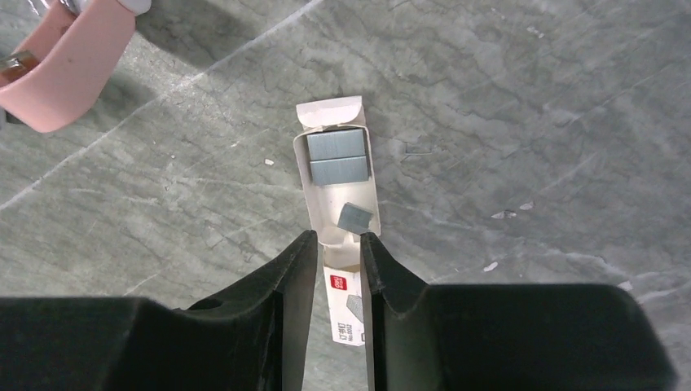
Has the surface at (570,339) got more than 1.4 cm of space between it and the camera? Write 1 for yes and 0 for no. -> 1
